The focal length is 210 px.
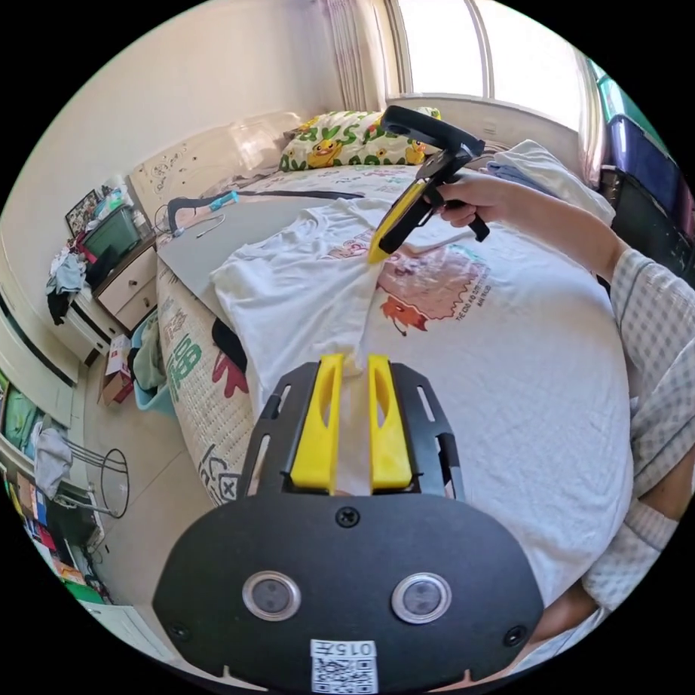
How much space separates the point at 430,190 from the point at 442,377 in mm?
225

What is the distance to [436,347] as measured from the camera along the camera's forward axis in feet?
0.76

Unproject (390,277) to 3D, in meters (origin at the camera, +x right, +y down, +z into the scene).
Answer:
(0.068, -0.111, 0.317)

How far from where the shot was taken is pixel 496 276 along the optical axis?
29.2 cm

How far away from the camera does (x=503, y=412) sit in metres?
0.17

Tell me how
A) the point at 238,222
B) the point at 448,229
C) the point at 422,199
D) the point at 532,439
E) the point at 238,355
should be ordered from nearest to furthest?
the point at 532,439 < the point at 422,199 < the point at 238,355 < the point at 448,229 < the point at 238,222

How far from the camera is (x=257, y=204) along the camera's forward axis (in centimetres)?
82.9

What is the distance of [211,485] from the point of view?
19.9 centimetres

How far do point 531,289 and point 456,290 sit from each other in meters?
0.15

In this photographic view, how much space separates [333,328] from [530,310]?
0.29m

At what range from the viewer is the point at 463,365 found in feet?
0.70

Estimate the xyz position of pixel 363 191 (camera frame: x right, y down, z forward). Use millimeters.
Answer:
(60, -606, 687)

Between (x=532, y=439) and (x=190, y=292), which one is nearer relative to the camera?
(x=532, y=439)

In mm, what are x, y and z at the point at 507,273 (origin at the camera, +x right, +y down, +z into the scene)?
(281, -132, 293)

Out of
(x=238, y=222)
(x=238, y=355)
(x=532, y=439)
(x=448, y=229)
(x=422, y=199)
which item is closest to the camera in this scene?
(x=532, y=439)

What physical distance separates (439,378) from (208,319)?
0.40 metres

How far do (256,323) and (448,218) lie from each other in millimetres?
314

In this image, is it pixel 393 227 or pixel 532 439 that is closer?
pixel 532 439

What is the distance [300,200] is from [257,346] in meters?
0.72

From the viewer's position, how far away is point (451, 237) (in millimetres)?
366

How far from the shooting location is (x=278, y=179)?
124.1 cm

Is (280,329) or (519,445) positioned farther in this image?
(280,329)

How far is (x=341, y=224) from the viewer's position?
0.47 meters
